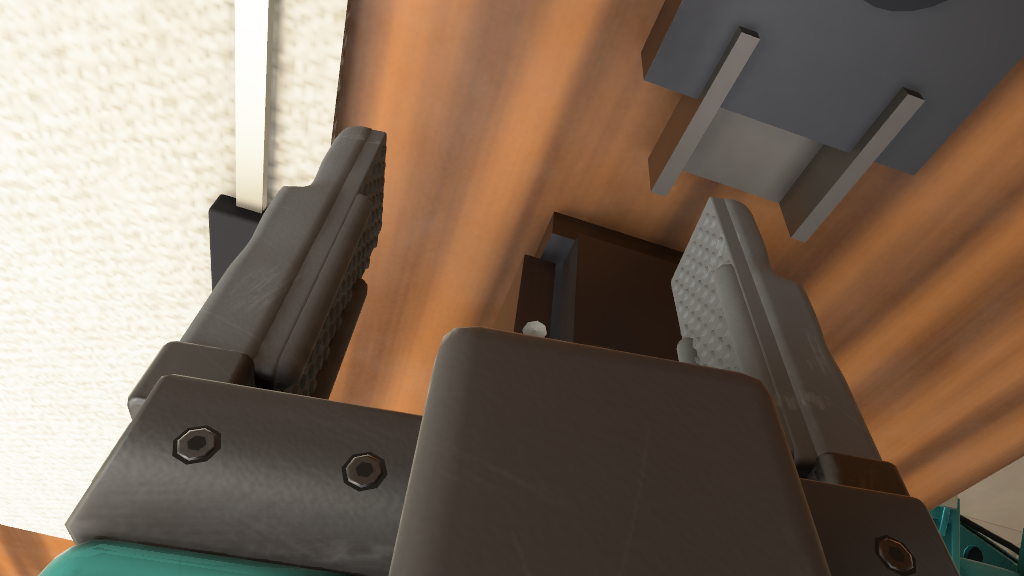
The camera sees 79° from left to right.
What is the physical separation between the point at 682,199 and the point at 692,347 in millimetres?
129

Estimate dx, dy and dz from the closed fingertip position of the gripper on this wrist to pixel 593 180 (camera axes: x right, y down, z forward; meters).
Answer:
(0.026, -0.025, 0.099)

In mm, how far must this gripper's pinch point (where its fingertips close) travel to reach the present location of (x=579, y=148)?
98

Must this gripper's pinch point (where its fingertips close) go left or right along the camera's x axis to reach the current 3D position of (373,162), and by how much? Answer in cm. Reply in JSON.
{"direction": "left", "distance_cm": 3.7}

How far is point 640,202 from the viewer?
260mm

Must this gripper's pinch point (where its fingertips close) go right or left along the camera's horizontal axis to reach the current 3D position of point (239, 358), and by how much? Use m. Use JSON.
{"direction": "left", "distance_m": 0.044}

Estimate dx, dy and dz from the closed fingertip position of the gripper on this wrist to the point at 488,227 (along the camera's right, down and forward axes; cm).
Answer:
(-1.7, -0.8, 12.1)

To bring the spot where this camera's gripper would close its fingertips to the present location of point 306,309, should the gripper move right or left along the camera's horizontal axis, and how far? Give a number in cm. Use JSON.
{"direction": "left", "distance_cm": 3.9}

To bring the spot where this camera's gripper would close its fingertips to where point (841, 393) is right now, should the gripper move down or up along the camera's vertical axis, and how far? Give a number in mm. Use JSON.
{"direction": "down", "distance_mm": 37}

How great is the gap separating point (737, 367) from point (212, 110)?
0.220m

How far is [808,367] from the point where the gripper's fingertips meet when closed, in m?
0.074

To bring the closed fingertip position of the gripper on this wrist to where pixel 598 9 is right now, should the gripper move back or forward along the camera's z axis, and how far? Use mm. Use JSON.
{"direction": "forward", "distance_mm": 53}

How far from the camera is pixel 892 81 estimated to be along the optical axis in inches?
7.63

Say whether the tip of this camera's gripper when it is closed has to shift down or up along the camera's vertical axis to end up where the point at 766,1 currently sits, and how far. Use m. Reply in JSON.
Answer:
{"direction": "up", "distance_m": 0.064}

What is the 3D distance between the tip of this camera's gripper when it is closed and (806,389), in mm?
77

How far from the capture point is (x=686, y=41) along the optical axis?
0.631 ft

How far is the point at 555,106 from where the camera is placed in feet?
0.772

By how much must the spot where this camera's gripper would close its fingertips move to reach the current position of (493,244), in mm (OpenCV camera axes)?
(-15, -1, 127)

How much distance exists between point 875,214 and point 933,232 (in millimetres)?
26

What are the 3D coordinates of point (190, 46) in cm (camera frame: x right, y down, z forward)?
(-11.7, -8.8, 22.8)
